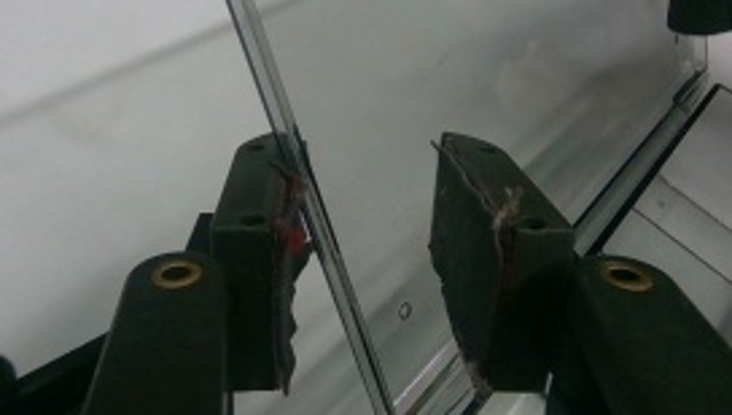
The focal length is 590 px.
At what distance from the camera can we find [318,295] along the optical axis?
0.560ft

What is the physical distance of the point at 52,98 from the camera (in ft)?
0.595

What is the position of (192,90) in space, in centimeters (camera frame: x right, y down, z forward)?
(-6.2, -4.2, 20.1)

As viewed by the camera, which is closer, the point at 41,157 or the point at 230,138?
the point at 41,157

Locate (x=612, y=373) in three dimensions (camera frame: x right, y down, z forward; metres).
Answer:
(0.025, 0.017, 0.063)

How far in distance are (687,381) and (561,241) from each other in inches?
0.85

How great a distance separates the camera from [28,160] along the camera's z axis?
166 millimetres

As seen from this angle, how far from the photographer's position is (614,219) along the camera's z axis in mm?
157

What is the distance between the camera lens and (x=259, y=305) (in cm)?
7.7

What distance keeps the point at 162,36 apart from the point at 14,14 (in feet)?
0.174

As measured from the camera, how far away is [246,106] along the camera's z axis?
20.4 cm

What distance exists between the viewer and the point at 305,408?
0.151m

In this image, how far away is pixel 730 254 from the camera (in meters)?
0.230

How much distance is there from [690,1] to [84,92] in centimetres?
19.3

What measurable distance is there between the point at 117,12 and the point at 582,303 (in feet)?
0.673

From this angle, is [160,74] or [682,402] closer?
[682,402]

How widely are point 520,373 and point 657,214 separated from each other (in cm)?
17.5

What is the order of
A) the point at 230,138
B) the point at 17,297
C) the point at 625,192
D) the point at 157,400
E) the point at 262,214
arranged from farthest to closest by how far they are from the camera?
the point at 230,138
the point at 625,192
the point at 17,297
the point at 262,214
the point at 157,400

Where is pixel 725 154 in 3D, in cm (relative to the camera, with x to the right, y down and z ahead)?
(15.7, -2.4, 26.9)

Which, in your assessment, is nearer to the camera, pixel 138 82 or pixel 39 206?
pixel 39 206

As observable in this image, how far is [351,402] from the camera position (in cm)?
15.5

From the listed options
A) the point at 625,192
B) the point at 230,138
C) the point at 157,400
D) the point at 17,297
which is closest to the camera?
the point at 157,400
